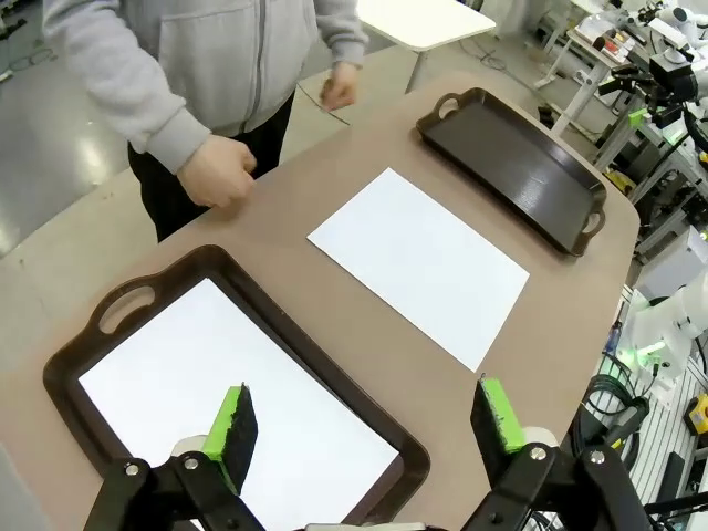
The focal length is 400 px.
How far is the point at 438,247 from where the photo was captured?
59.6 cm

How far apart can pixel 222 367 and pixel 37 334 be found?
50.25 inches

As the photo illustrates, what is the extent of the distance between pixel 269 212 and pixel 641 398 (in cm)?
81.3

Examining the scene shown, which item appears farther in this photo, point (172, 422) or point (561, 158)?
point (561, 158)

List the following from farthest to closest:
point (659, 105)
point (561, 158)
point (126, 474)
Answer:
point (561, 158) > point (659, 105) > point (126, 474)

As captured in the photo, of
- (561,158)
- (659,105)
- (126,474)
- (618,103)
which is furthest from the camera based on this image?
(618,103)

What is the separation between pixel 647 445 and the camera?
645mm

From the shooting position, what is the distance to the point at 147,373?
40.9cm

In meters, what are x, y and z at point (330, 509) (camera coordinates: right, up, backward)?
(-0.023, -0.265, -0.380)

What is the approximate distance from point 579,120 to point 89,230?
347.7 centimetres

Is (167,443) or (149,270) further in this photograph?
(149,270)

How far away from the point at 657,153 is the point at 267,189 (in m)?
2.74

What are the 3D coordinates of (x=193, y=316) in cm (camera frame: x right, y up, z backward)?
(-19.2, -6.1, -45.6)

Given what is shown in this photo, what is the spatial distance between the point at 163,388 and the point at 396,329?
0.982ft

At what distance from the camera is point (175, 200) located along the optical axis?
2.407ft

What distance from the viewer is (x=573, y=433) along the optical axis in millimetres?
619

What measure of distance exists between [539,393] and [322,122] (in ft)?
5.94

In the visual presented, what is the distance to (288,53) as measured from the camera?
1.855 ft

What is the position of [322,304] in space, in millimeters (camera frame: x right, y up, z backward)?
(-37, -49, -508)

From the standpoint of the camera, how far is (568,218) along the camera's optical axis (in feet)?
2.30

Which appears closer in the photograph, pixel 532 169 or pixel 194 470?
pixel 194 470

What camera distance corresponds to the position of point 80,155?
1608 mm

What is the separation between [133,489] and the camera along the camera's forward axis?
75mm
